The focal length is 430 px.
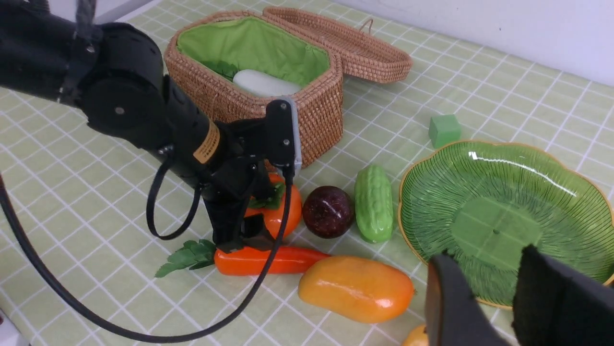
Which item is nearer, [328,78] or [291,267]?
[291,267]

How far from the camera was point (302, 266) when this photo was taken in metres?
0.506

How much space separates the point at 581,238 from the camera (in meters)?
0.530

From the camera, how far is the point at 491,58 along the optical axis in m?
0.809

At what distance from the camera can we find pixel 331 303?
1.499ft

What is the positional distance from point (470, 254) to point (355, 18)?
60.0 cm

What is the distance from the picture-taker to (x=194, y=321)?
19.20 inches

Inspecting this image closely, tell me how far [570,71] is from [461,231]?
429 mm

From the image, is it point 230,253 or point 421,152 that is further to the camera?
point 421,152

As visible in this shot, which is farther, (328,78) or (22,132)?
(22,132)

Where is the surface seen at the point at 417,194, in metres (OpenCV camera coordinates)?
(0.133, 0.019, 0.573)

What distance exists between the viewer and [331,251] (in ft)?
1.774

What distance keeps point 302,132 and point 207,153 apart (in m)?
0.214

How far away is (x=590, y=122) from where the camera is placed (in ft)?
2.236

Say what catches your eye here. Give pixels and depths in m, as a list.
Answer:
- plate [503,191]: 0.588 m

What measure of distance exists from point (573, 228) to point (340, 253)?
29.1 cm

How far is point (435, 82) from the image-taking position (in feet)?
2.519

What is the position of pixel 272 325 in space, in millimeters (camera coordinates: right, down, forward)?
(-48, 159, 481)
